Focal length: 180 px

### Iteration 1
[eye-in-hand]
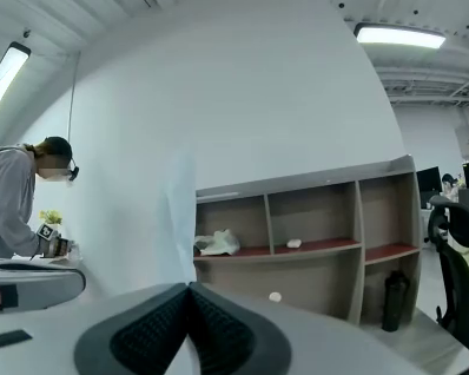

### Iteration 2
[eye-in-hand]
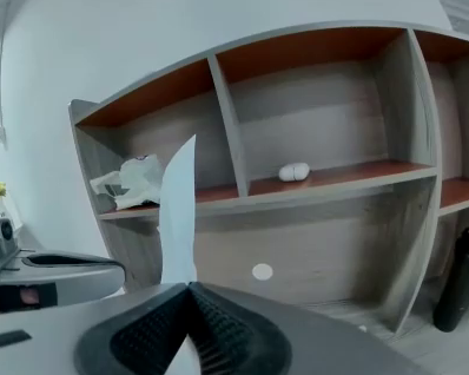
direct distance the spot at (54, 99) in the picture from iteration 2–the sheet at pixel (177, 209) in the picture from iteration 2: 71.0cm
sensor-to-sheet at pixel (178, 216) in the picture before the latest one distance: 12.3cm
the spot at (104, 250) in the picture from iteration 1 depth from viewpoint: 82.9cm
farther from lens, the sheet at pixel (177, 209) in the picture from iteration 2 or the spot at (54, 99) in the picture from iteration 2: the spot at (54, 99) in the picture from iteration 2
